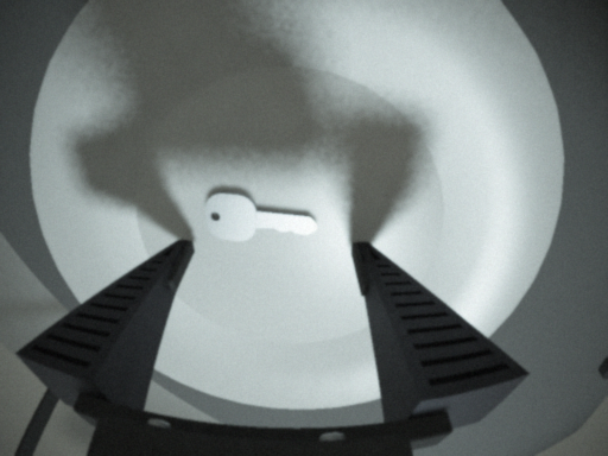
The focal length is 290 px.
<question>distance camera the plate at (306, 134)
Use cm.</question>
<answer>9.7 centimetres.</answer>
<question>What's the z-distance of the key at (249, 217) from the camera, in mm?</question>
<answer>110 millimetres.</answer>
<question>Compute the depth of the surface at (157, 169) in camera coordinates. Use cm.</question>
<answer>10.4 centimetres.</answer>
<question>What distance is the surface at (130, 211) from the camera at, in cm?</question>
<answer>11.3 centimetres.</answer>
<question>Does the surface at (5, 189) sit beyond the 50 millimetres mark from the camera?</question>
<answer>Yes.</answer>
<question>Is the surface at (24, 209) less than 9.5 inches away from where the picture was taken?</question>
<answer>Yes.</answer>
